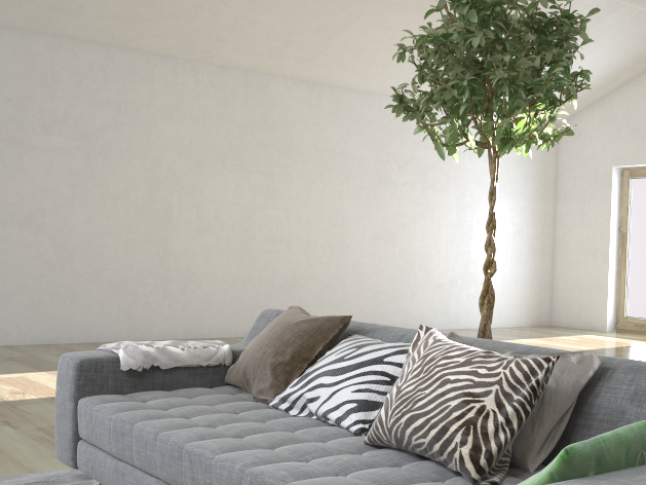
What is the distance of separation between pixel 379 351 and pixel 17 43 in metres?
6.60

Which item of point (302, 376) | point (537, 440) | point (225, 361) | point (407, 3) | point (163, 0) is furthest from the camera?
point (407, 3)

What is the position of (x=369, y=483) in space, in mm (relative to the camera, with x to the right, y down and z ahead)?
(109, 570, 2152)

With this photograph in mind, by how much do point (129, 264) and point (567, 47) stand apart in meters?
6.47

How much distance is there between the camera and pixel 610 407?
228 centimetres

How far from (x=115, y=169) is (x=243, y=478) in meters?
7.00

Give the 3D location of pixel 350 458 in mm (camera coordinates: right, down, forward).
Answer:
(72, 559, 2356)

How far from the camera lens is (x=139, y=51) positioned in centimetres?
908

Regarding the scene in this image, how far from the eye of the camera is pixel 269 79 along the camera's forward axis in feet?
32.3

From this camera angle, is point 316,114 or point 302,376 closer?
point 302,376

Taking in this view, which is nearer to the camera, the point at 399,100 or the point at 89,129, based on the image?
the point at 399,100

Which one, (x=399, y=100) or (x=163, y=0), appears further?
(x=163, y=0)

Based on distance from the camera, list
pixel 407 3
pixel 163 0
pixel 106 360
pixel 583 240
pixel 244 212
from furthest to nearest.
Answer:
pixel 583 240
pixel 244 212
pixel 407 3
pixel 163 0
pixel 106 360

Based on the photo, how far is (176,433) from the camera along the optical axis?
269 centimetres

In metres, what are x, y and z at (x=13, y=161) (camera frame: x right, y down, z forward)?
(-2.67, -0.70, 8.48)

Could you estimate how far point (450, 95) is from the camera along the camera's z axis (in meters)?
3.19

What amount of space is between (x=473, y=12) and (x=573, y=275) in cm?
942

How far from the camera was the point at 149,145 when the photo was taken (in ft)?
30.0

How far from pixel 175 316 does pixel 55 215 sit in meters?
1.49

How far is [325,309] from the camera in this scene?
33.6ft

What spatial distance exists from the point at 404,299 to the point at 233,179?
2.61 meters

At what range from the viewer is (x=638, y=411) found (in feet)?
7.24

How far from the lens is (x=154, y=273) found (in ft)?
30.1
